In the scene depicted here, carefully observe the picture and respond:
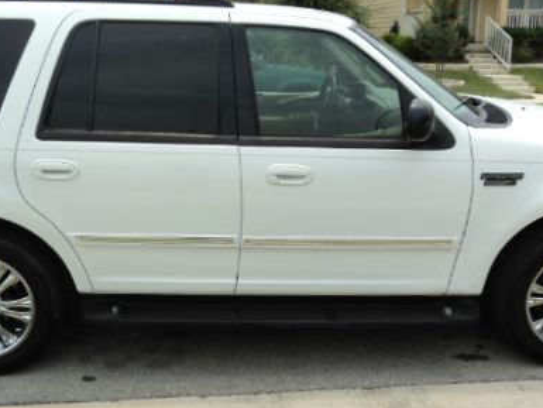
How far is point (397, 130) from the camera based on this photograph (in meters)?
3.85

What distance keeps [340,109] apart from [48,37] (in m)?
1.52

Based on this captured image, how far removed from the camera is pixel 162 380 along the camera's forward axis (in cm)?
404

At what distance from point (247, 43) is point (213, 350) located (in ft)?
5.81

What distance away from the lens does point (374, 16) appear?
30.2m

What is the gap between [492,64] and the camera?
24.6m

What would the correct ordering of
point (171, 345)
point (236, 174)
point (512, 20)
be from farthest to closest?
point (512, 20), point (171, 345), point (236, 174)

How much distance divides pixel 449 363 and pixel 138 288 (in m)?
1.77

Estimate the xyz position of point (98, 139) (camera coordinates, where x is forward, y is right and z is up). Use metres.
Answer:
(3.69, -0.85, 0.32)

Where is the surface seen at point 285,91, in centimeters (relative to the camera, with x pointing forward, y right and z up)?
(397, 7, 59)

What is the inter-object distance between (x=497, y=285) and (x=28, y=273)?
2424 millimetres

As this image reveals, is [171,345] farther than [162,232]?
Yes

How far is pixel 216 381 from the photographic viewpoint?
13.2 feet

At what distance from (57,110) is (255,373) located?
5.69 ft

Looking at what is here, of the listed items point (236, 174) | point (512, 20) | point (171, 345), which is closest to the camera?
point (236, 174)

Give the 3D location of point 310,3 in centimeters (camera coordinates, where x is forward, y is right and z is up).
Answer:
(1812, 93, 476)

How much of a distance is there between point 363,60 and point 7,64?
1.80 m

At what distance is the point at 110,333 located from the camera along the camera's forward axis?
15.2 feet

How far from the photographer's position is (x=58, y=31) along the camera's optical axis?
3759 mm

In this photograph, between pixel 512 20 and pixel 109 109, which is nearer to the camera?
pixel 109 109

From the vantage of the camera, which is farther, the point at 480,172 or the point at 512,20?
the point at 512,20

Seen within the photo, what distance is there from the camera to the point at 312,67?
4063 mm

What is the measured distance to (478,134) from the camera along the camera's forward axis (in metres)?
3.89
